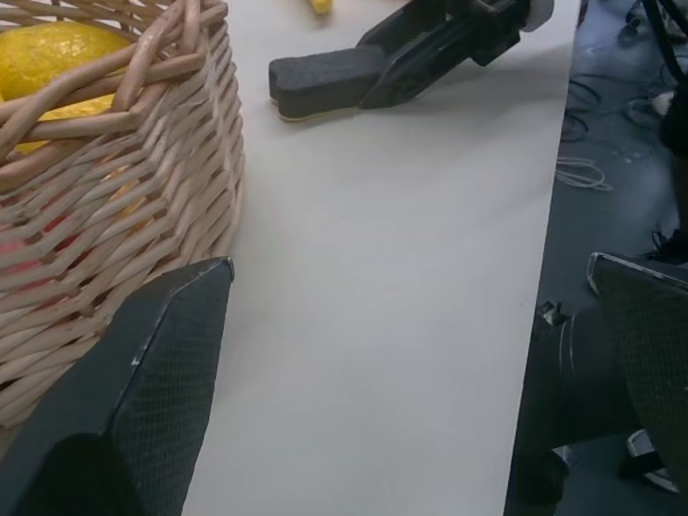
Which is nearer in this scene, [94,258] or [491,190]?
[94,258]

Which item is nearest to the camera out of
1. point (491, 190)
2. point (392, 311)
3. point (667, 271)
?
point (667, 271)

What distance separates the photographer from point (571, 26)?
383 mm

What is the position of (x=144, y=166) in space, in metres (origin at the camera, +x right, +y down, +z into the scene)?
(-0.055, -0.025, 0.144)

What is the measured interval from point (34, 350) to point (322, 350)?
0.091 m

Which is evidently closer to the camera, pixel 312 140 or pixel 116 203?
pixel 116 203

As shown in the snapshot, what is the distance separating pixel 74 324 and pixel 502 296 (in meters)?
0.155

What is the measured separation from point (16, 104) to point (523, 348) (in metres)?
0.177

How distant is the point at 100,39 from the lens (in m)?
0.223

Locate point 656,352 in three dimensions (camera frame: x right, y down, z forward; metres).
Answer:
(0.049, 0.015, 0.081)

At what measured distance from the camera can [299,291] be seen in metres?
0.212

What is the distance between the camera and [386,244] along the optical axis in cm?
23.1

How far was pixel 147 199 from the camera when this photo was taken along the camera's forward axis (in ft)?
0.500

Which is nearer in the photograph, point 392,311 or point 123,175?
point 123,175

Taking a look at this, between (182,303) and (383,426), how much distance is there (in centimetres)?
11.7

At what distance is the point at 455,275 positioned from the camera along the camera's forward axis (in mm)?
222

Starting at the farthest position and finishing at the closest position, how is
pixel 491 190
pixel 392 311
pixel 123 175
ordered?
pixel 491 190 → pixel 392 311 → pixel 123 175

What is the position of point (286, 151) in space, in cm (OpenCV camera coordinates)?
(-3.0, -5.5, 26.9)

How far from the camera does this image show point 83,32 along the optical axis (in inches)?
8.78

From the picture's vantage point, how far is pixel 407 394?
7.32 inches

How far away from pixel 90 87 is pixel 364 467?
13.4 centimetres

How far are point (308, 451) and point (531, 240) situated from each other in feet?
0.445

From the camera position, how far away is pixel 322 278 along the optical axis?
0.713 ft
